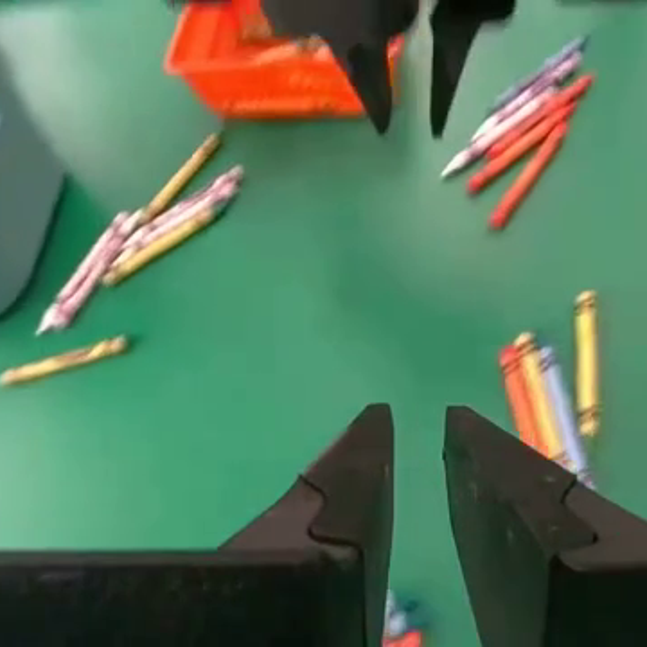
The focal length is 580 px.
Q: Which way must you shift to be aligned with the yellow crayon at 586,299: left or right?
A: right
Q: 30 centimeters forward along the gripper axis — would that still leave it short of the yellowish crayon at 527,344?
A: nope
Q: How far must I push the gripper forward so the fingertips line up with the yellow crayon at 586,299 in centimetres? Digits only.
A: 20
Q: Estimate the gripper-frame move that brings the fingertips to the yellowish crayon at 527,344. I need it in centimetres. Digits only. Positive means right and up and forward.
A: [7, -6, 19]
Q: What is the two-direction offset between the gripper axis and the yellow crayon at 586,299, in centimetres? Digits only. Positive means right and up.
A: [11, -4]
